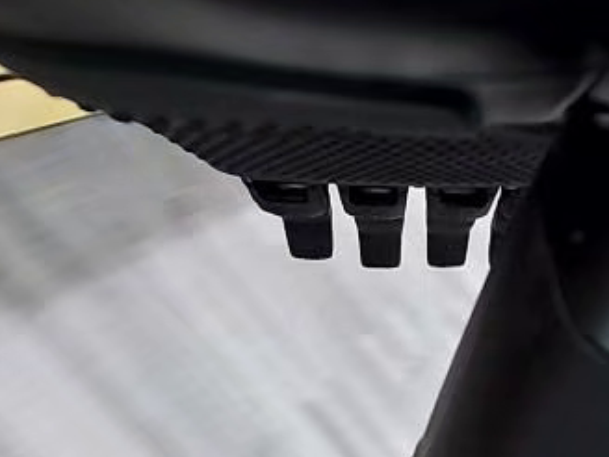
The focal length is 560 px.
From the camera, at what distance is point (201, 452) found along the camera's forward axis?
2.465 feet

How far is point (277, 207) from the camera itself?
0.14m

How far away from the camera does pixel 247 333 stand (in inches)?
35.18

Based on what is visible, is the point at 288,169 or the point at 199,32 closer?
the point at 199,32

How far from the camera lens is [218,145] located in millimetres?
86

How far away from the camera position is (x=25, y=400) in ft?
2.22

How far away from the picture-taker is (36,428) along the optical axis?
0.67 m

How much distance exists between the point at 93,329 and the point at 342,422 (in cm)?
39.5

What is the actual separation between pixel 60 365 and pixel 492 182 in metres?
0.74

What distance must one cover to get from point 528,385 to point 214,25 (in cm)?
4.3

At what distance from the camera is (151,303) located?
0.83 metres

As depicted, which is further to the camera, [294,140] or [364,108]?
[294,140]

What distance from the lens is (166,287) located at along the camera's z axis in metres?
0.85

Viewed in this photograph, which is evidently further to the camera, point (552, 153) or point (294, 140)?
point (294, 140)

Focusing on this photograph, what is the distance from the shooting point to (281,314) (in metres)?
0.95

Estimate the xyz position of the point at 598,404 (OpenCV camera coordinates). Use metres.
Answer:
(0.028, 0.016, 0.048)

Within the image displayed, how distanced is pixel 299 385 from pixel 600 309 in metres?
0.89

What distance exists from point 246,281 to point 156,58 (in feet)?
2.93

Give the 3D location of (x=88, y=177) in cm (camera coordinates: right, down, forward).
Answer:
(-28.6, -6.2, 87.8)

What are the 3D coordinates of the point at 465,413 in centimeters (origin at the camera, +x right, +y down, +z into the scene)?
(1.8, 2.1, 6.0)

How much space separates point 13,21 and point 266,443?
2.695 ft
